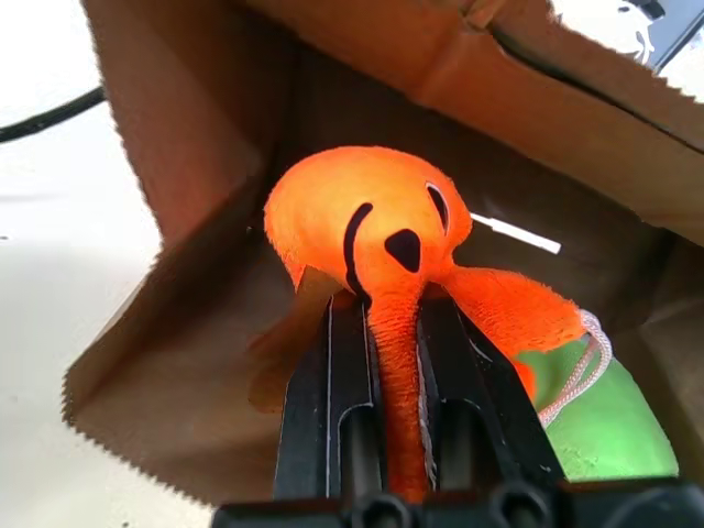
### What is the depth value of the orange plush toy at column 369, row 227?
8 cm

### Which one is deeper in the image, the green plush toy at column 598, row 422 or the surface at column 321, row 471?
the green plush toy at column 598, row 422

### Depth-wise, the surface at column 549, row 411 or the surface at column 490, row 380: which comes first?
the surface at column 490, row 380

